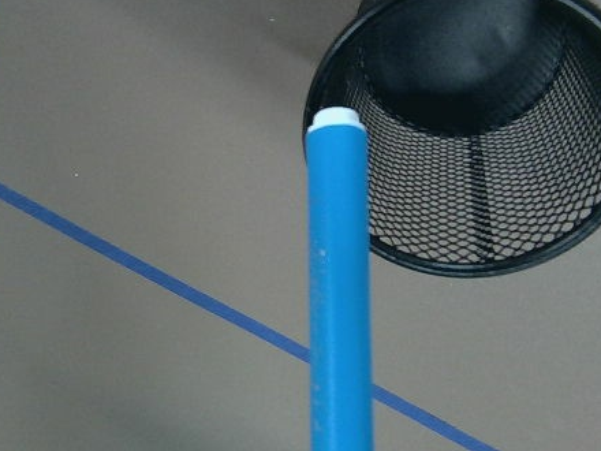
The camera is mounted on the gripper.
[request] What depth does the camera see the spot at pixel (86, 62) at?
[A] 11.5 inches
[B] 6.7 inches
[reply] A
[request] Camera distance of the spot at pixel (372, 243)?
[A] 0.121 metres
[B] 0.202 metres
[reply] B
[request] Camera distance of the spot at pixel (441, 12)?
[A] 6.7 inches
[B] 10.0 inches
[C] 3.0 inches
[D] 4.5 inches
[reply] B
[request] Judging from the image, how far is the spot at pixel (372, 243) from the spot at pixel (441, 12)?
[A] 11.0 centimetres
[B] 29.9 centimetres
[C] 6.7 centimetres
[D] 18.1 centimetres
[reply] A
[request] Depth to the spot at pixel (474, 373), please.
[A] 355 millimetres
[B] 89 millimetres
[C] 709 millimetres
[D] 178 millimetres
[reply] A
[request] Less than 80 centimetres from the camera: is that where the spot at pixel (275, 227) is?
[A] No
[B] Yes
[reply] B
